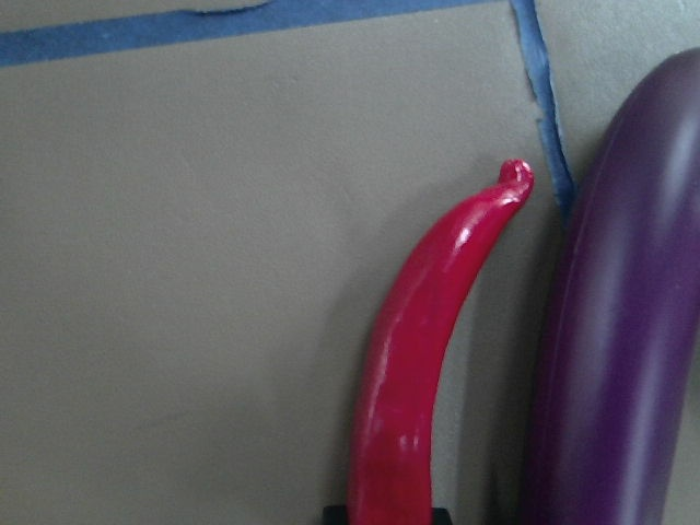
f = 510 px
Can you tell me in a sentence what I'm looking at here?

A shiny red chili and a glossy, dark purple eggplant-like object lie side by side on a plain greyish-brown surface.

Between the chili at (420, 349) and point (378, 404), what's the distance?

1.9 cm

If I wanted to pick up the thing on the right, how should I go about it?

Grip it gently but firmly across its narrow width, since its smooth, rounded surface could slip.

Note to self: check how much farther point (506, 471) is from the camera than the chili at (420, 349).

2.3 cm

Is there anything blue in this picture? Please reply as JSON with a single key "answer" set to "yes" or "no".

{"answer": "yes"}

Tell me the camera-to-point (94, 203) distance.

14.8 cm

